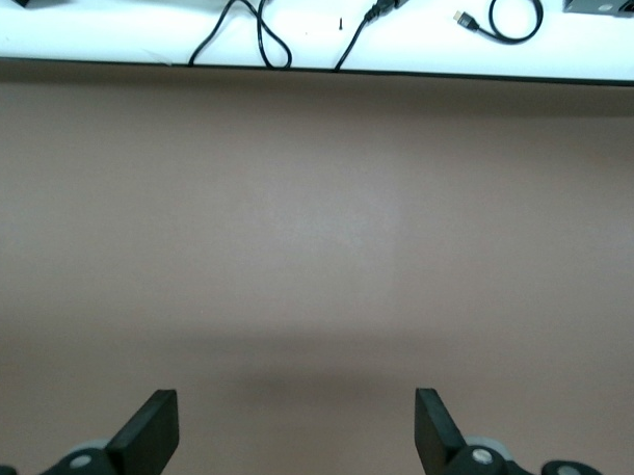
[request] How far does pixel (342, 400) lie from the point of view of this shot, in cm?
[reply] around 56.8 centimeters
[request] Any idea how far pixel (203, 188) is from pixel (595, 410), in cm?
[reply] around 65.5 centimeters
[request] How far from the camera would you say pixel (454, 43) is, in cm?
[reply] around 61.6 centimeters
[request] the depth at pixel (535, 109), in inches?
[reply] around 23.9 inches
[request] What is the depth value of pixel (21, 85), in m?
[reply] around 0.606 meters
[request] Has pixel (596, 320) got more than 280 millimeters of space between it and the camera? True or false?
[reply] true
